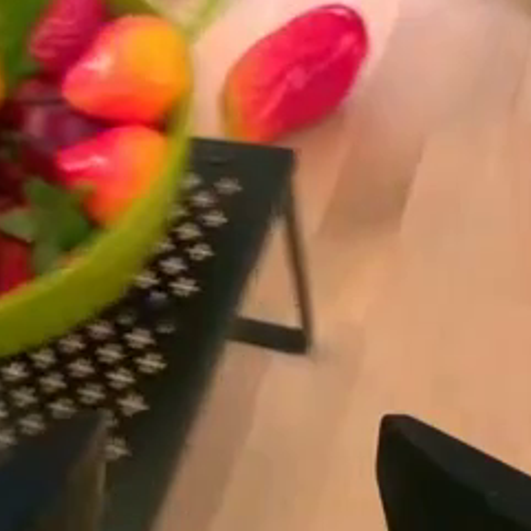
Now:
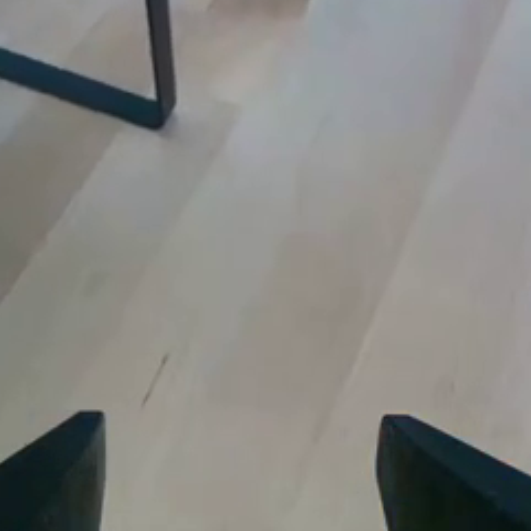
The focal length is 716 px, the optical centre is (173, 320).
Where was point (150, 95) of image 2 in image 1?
[294, 324]
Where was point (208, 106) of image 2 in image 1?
[340, 329]
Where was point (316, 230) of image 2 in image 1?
[458, 430]
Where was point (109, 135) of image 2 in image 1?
[263, 366]
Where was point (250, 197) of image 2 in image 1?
[395, 407]
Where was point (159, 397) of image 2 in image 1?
out of view
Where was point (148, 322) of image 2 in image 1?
out of view
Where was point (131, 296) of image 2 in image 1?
[315, 512]
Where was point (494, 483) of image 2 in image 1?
on the gripper
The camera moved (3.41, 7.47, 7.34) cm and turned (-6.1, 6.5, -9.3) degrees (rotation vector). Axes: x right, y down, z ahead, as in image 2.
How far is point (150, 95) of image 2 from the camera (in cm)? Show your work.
In image 1: (294, 324)
Lens distortion: small
Without the rotation = (294, 324) rotated by (6.1, -6.5, 9.3) degrees = (216, 261)
Shift in y = 261 - 95 = 166 px
Pixels from centre = 261 - 320 = -59 px
Depth = (focal length * move down - pixels from centre * move ahead) / shift = (716 * 7.47 - (-59) * 7.34) / 166 = (5348.52 - (-433.06)) / 166 = 5781.58 / 166 = 34.8 cm
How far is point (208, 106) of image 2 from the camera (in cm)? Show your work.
In image 1: (340, 329)
Lens distortion: small
Without the rotation = (340, 329) rotated by (6.1, -6.5, 9.3) degrees = (259, 273)
Shift in y = 273 - 106 = 167 px
Pixels from centre = 273 - 320 = -47 px
Depth = (focal length * move down - pixels from centre * move ahead) / shift = (716 * 7.47 - (-47) * 7.34) / 167 = (5348.52 - (-344.98)) / 167 = 5693.5 / 167 = 34.1 cm
